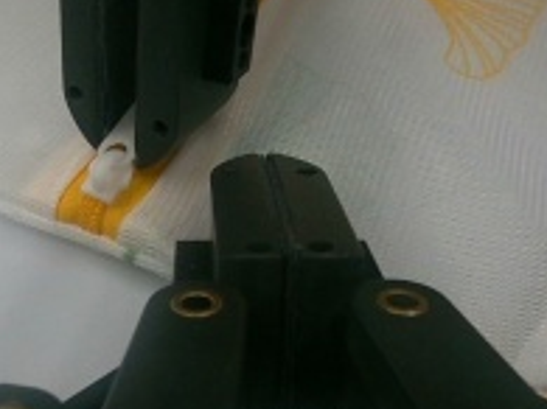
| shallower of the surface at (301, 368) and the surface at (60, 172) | the surface at (301, 368) |
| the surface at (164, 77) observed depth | 95 mm |
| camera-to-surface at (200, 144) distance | 120 mm |
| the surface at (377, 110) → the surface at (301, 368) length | 64 mm |
